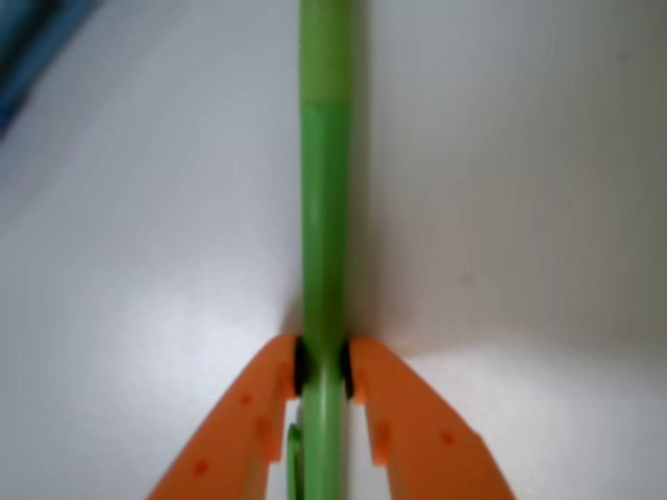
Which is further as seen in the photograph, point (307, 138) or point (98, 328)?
point (98, 328)

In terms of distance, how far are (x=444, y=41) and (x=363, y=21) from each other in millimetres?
25

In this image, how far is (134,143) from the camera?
119 mm

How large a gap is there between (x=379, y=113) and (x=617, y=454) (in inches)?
6.41

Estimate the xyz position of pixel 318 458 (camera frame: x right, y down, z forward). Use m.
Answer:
(-0.008, 0.063, 0.110)

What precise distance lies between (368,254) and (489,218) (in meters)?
0.044

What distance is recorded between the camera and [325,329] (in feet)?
0.330

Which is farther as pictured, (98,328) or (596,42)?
(98,328)

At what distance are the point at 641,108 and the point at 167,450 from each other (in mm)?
215

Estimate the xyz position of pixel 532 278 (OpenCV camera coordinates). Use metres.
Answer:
(0.066, 0.008, 0.126)

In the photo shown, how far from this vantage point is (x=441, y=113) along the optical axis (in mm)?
114

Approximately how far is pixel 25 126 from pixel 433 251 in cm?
14.9

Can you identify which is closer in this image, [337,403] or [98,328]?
[337,403]

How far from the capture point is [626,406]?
0.135 metres

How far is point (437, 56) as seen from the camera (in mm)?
109

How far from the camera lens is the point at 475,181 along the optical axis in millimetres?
119

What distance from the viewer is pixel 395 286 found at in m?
0.133

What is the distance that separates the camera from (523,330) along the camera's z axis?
5.18 inches

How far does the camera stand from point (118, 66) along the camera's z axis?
0.113 metres

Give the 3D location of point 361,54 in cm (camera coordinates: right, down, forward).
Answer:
(0.5, -6.3, 11.2)

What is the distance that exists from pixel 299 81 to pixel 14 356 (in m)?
0.163
